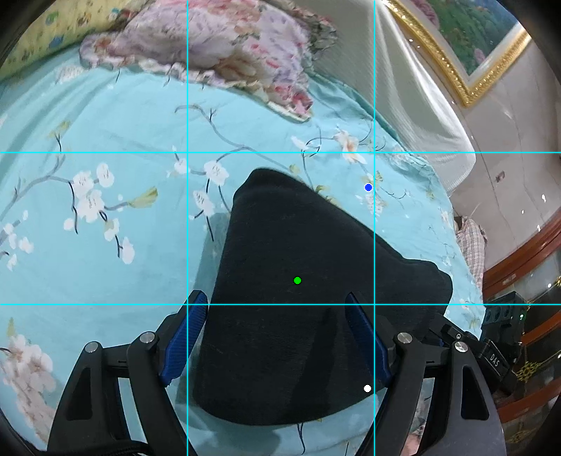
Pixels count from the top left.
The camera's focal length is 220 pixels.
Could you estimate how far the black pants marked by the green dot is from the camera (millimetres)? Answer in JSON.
{"estimate_mm": 128}
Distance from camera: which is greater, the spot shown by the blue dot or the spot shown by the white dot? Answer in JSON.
{"estimate": "spot shown by the blue dot"}
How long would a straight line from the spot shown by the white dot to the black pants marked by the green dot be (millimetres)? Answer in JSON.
{"estimate_mm": 106}
